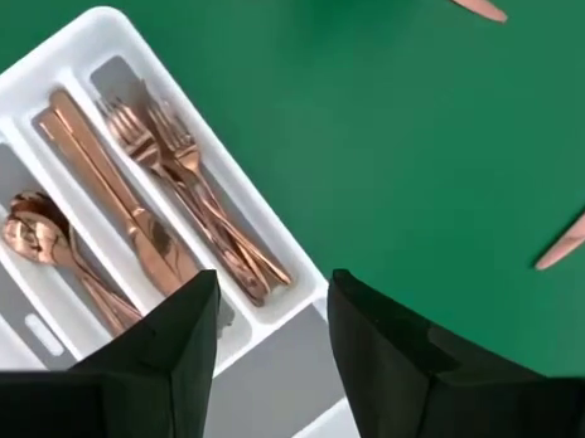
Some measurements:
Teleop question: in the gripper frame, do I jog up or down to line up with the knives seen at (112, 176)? down
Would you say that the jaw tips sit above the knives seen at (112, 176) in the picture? no
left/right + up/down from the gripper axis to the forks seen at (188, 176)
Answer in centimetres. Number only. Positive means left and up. [+4.6, -2.7]
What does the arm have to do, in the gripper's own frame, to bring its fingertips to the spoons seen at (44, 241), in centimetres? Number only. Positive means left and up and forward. [+15.4, -7.0, +18.5]
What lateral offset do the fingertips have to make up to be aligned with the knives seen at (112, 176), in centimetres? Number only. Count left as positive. +10.6
